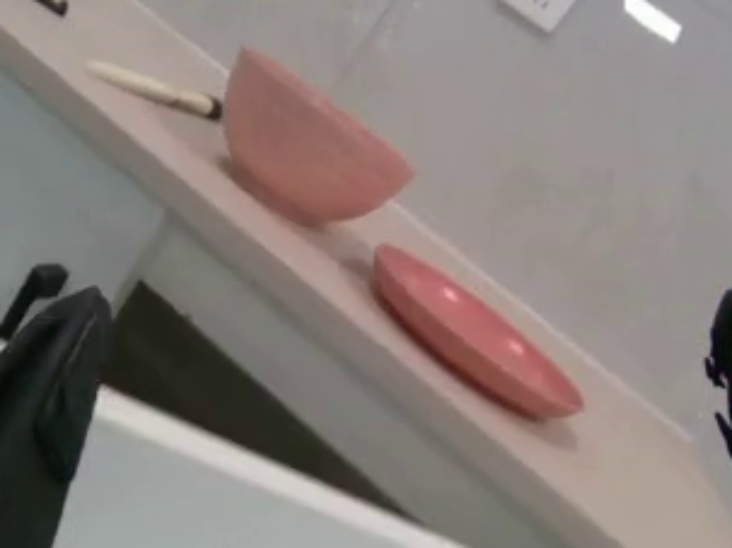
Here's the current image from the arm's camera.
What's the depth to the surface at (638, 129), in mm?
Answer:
922 mm.
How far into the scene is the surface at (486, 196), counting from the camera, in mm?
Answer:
991 mm.
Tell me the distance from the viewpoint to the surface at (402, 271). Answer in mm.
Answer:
542 mm.
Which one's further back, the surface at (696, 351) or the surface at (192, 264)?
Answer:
The surface at (696, 351).
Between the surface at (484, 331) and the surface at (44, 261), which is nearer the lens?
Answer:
The surface at (44, 261).
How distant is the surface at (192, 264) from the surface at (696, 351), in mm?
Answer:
683 mm.
